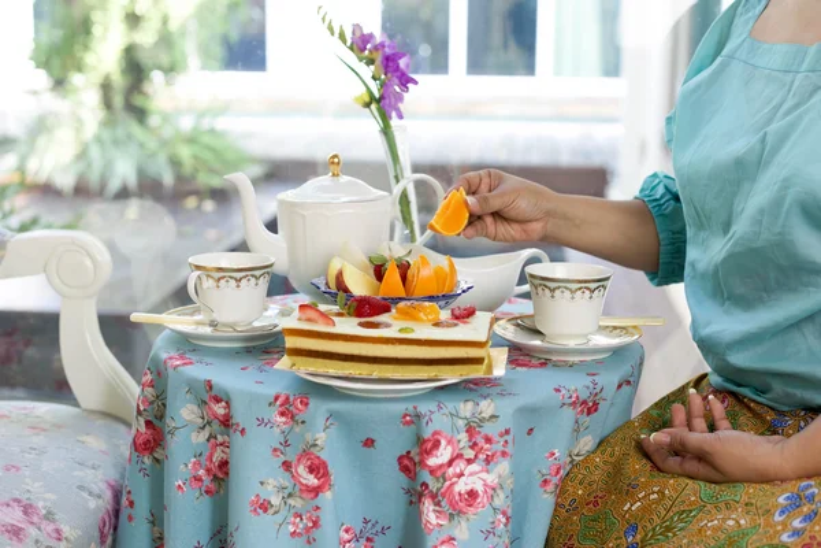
Question: Tell me how far into the scene the glass vase sits, measured from the camera. Measure in m. Number only.
Answer: 1.74

Question: depth of the white teapot
Measure in m. Number only.
Answer: 1.65

Question: Tell me how far it is between the fruit bowl at (397, 300) and the glass vase at (396, 177). Measure in m. Number only.
Answer: 0.26

Question: Along the viewing direction, how far away is the fruit bowl at (397, 300)? Measure in m. Number only.
Answer: 1.52

Question: Depth of the dessert plate at (393, 384) from the viewer? Measure in m. Number only.
Answer: 1.41

Question: Give me the range from the camera to the slice of layered cake at (389, 341). Measure in m. Number only.
Answer: 1.41

